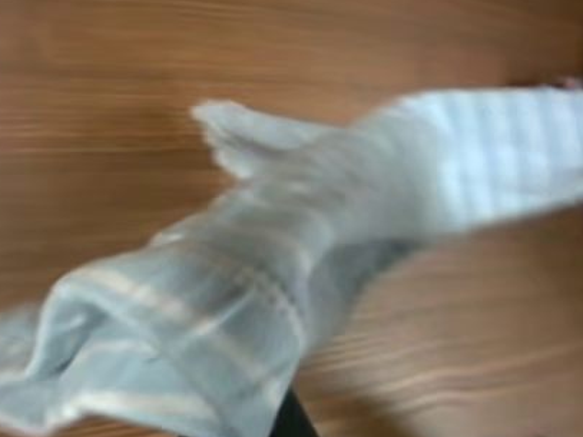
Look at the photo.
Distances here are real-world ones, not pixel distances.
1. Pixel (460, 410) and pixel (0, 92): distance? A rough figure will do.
51 centimetres
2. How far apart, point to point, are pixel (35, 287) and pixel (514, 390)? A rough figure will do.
50 centimetres
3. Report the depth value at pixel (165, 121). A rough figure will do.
34 centimetres
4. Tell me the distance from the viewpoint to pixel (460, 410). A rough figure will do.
49 centimetres
